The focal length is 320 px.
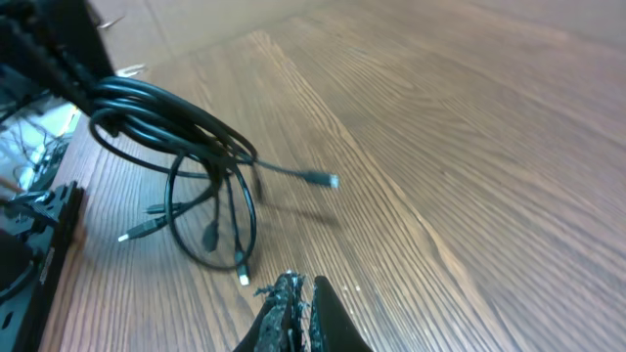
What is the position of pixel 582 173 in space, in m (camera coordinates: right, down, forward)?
(0.253, -0.001, 0.293)

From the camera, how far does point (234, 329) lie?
0.850 feet

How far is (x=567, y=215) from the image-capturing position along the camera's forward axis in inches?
10.51

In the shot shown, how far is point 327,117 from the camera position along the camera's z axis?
0.45 metres

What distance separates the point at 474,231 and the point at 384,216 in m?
0.08

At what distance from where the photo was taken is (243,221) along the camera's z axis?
0.34 meters

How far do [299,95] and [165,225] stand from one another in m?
0.28

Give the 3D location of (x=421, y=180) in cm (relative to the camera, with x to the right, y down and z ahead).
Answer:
(11.4, 0.6, 32.8)

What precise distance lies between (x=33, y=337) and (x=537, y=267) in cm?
43.2

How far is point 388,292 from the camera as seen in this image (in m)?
0.25

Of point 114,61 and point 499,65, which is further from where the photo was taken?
point 114,61

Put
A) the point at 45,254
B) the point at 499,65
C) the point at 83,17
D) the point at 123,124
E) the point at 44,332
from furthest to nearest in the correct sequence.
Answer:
the point at 499,65, the point at 45,254, the point at 44,332, the point at 123,124, the point at 83,17

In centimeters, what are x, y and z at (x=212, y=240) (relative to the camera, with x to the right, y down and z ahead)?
(-10.2, 6.8, 33.1)

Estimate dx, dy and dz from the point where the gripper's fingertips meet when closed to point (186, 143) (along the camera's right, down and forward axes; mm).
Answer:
(-71, -53, 87)

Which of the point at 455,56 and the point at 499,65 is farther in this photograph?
the point at 455,56

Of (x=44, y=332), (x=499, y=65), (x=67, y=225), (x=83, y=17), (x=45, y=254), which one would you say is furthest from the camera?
(x=499, y=65)

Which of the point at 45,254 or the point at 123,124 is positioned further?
the point at 45,254

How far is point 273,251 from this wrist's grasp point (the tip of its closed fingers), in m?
0.22

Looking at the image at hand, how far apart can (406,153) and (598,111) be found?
0.691ft

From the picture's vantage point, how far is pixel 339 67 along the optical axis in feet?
1.78

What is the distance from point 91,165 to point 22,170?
7.683 ft

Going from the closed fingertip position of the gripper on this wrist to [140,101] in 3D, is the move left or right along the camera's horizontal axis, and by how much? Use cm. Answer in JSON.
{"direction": "left", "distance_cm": 9.4}

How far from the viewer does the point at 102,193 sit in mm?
433

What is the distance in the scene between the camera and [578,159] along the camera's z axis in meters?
0.30

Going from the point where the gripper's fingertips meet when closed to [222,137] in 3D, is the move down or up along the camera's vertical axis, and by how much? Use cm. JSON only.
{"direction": "up", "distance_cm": 5.7}

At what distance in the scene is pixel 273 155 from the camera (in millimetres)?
410

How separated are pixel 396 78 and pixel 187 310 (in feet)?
1.35
